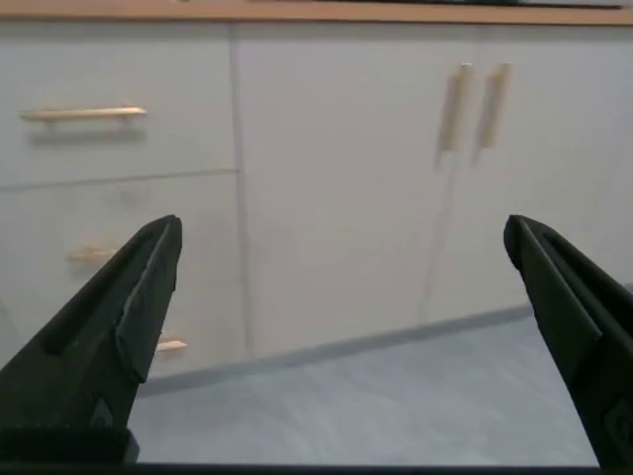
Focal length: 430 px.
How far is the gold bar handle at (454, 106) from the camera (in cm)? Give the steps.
Actual size ~ 16.2 cm
Opposite edges: (447, 149), (463, 63)
Size in the image = sqrt((463 - 447)**2 + (149 - 63)**2) = 87 px
Distance = focal length * actual size / size in the image = 430 * 16.2 / 87 = 80.1 cm
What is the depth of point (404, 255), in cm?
99.3
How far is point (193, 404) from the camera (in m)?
0.993
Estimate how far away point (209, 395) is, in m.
1.019
